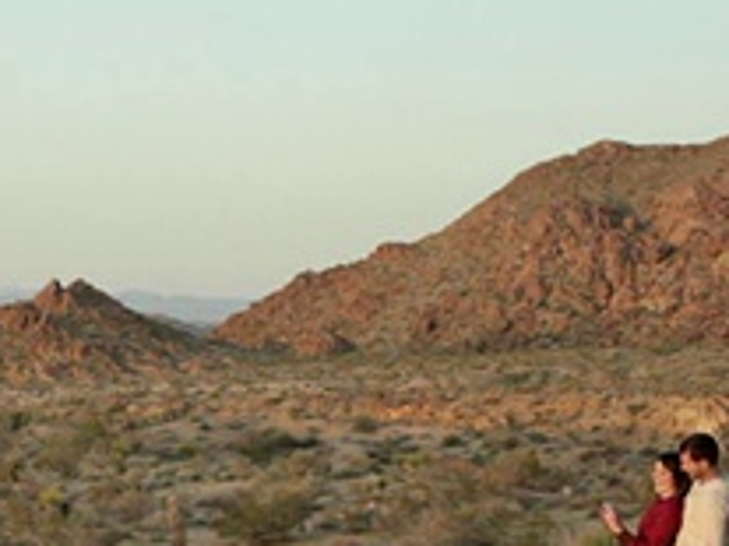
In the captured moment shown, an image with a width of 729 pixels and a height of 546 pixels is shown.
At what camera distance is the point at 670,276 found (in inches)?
2881

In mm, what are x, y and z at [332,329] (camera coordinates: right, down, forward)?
(-1701, 2918, 78907)

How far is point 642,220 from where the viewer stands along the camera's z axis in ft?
259

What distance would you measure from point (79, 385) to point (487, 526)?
41342 mm

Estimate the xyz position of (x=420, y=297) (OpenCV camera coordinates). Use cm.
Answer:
(269, 129, 7865)

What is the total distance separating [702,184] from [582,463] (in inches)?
1856

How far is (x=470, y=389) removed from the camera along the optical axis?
49.4m

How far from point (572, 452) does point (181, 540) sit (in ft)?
43.6

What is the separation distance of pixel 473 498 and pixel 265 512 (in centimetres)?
460

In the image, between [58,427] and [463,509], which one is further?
[58,427]

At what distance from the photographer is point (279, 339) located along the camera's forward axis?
263 ft

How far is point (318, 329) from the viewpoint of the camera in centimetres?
7940

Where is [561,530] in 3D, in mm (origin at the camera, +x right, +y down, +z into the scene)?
(3030, 4069, 24727)

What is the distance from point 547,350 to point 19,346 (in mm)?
23929

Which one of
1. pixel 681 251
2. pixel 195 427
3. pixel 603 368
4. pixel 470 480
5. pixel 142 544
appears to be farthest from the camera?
pixel 681 251

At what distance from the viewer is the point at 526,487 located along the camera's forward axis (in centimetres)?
3000

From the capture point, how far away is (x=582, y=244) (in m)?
76.7

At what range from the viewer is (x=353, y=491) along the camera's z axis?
96.7ft

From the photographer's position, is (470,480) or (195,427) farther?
(195,427)

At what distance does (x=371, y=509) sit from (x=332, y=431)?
14002mm

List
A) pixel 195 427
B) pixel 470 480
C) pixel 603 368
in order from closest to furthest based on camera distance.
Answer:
pixel 470 480 < pixel 195 427 < pixel 603 368

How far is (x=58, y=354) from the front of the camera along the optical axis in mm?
69038

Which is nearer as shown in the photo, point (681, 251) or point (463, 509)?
point (463, 509)
